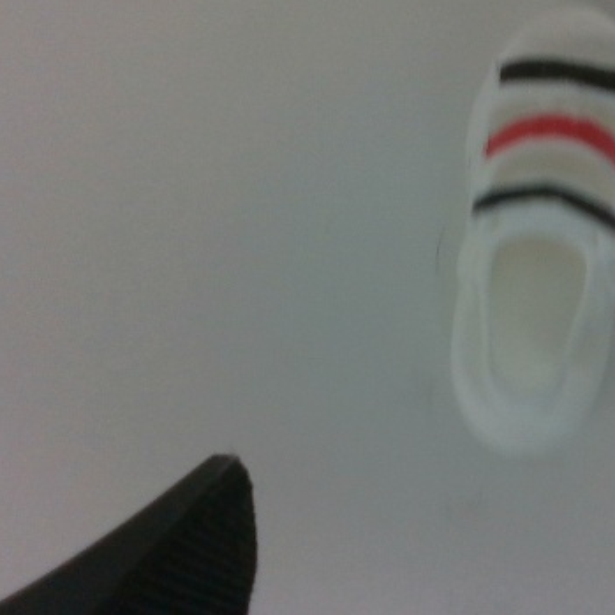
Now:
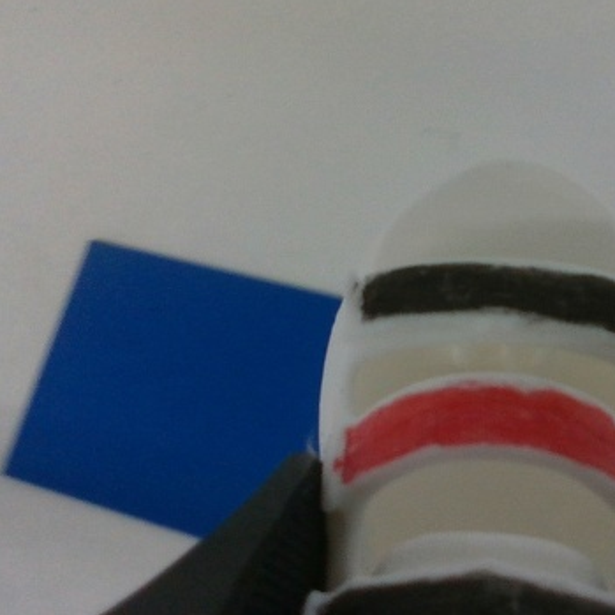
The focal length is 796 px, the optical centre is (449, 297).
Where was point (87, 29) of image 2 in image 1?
out of view
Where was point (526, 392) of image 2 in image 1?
moved
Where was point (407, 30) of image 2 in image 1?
[78, 393]
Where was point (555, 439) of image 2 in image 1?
moved
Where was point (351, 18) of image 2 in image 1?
[9, 367]
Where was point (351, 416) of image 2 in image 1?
moved
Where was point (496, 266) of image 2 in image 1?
moved
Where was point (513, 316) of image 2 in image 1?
moved
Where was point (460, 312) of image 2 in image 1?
moved
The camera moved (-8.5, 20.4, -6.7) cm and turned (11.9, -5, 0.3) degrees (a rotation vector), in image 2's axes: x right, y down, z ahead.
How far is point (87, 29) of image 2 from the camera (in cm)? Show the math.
Same point in image 1: out of view, so can't triangulate
Estimated depth ≈ 37.4 cm
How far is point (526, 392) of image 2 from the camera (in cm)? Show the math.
Same point in image 1: it moved, so can't triangulate
Estimated depth ≈ 10.5 cm
